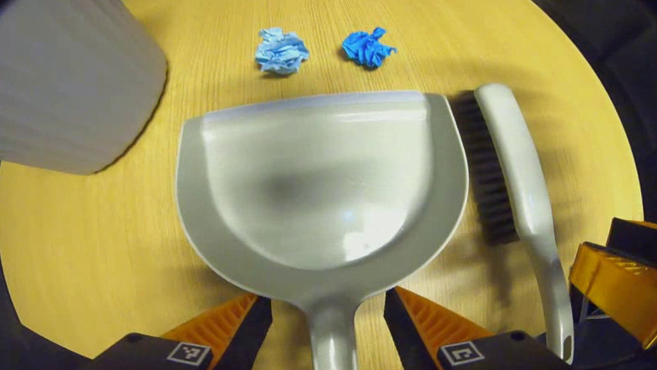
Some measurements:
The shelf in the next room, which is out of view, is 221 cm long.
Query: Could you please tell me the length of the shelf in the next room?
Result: The shelf in the next room is 221 cm long.
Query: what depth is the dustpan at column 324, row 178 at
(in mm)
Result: 182 mm
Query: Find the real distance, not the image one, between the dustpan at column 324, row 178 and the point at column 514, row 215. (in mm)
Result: 134 mm
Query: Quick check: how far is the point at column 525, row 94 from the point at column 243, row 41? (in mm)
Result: 294 mm
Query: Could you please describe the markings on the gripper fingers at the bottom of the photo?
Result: Each finger has a square black-and-white tag, much like a simple coded marker.
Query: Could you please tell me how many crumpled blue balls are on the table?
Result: There are two crumpled blue balls on the table.
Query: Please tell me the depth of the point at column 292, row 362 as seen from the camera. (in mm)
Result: 169 mm
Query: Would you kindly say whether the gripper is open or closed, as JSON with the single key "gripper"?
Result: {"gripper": "open"}
